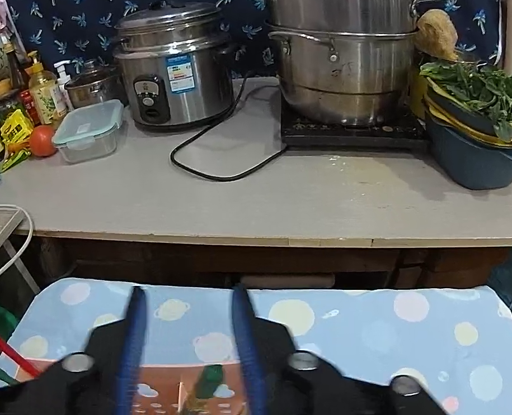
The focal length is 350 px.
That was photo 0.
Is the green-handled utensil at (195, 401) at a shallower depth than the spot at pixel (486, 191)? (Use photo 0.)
yes
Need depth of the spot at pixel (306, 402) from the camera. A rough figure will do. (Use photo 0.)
7 centimetres
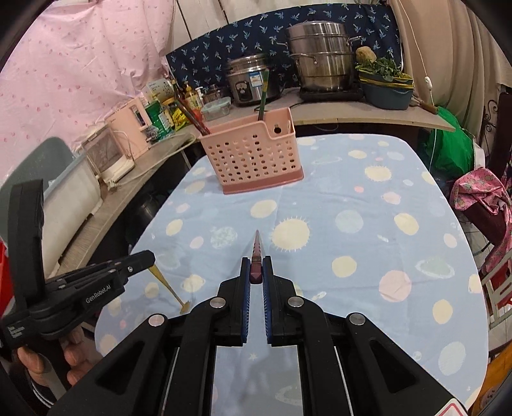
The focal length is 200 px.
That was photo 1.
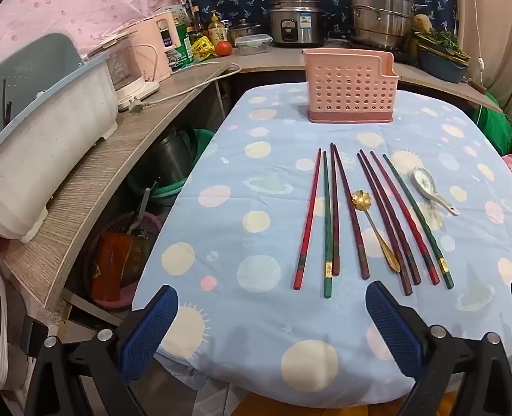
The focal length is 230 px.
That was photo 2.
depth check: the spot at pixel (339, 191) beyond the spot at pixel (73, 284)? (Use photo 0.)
yes
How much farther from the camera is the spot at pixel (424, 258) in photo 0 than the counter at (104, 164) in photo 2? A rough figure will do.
31 centimetres
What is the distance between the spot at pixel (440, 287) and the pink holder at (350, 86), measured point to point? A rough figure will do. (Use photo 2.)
37 centimetres
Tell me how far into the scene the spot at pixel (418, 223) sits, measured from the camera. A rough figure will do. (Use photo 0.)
47 centimetres
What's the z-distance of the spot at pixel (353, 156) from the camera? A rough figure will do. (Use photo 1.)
43 centimetres
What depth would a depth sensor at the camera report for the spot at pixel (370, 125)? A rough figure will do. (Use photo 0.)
60 centimetres
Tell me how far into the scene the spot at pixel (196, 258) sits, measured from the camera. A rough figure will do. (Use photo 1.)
34 centimetres
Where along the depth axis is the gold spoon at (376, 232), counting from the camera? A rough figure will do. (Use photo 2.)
25 centimetres
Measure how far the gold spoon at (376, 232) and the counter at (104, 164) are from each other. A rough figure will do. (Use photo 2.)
44 centimetres
